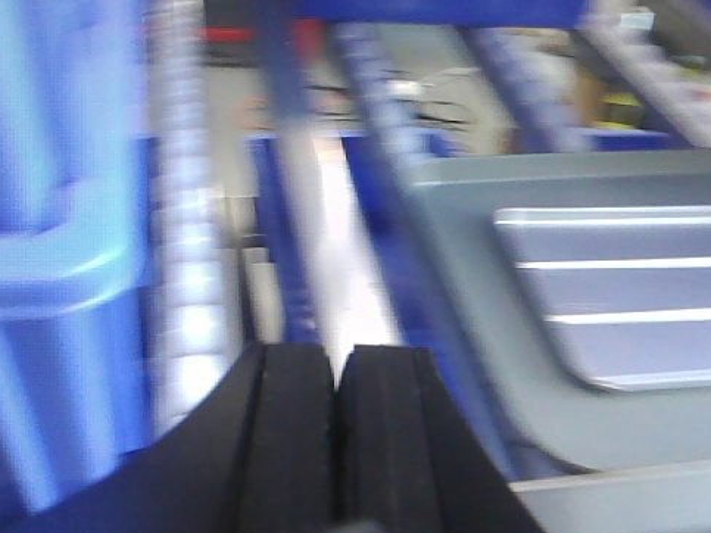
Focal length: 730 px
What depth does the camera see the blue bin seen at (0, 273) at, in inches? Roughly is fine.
8 in
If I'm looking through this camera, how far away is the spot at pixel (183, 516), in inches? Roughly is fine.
3 in
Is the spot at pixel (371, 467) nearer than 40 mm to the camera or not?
no
